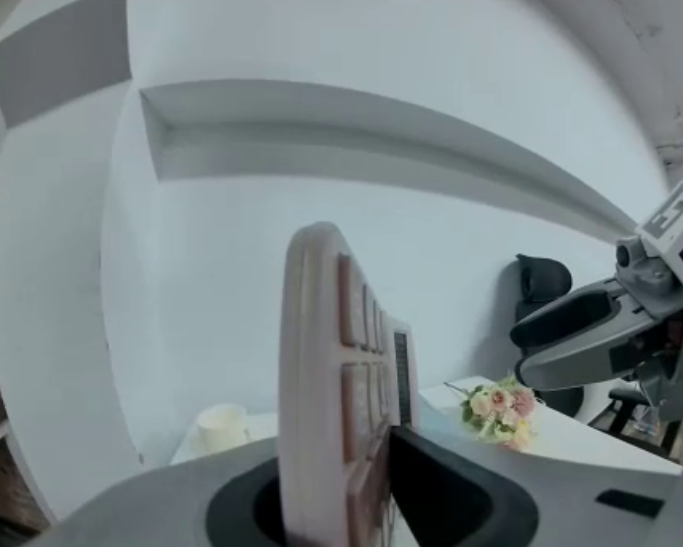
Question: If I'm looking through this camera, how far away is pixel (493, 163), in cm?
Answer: 72.4 centimeters.

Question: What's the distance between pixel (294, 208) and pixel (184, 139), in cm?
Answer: 34.7 centimeters.

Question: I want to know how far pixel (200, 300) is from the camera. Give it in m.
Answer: 0.533 meters.

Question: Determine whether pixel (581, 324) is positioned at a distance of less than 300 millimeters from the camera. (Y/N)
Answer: Y.

